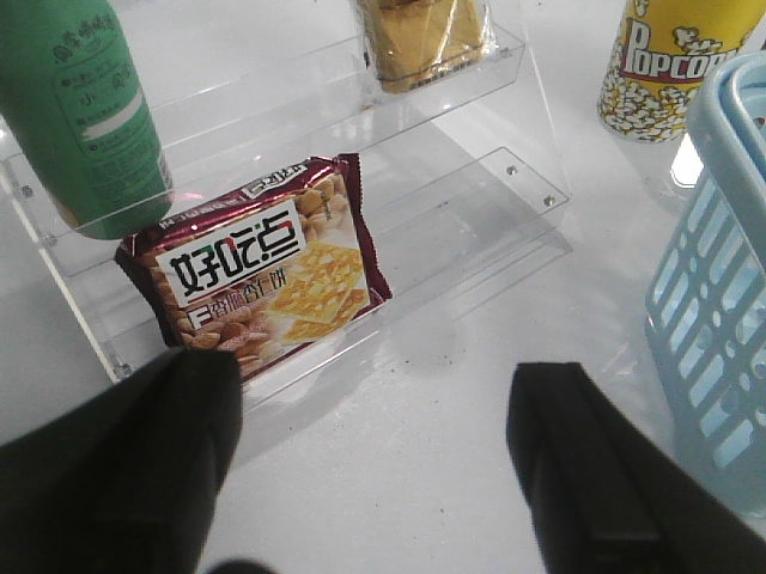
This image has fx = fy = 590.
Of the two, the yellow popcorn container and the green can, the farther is the yellow popcorn container.
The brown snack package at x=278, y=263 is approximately 135 mm in width.
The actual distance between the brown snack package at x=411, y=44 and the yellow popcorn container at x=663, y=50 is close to 232 mm.
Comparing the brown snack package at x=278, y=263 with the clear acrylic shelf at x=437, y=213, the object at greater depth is the clear acrylic shelf.
